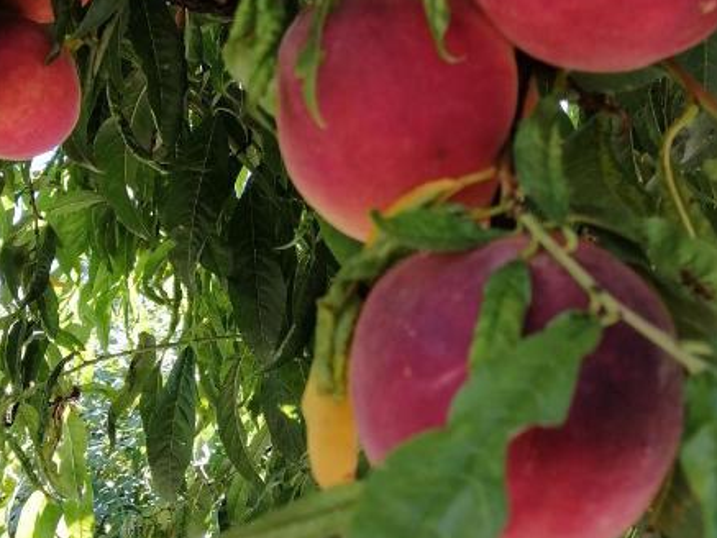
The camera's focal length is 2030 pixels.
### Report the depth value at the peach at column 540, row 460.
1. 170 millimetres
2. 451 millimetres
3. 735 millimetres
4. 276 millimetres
2

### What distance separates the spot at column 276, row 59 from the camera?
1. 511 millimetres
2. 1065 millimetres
1

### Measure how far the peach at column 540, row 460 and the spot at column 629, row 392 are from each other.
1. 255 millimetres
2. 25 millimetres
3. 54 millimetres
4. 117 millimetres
2

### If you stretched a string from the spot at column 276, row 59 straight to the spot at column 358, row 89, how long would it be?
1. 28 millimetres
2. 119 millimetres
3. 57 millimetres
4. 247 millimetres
1

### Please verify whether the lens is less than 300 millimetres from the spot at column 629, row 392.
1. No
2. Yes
1

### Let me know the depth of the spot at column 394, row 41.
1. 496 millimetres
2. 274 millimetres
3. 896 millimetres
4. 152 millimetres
1

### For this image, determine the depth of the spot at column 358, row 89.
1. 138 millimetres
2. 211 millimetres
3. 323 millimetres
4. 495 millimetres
4

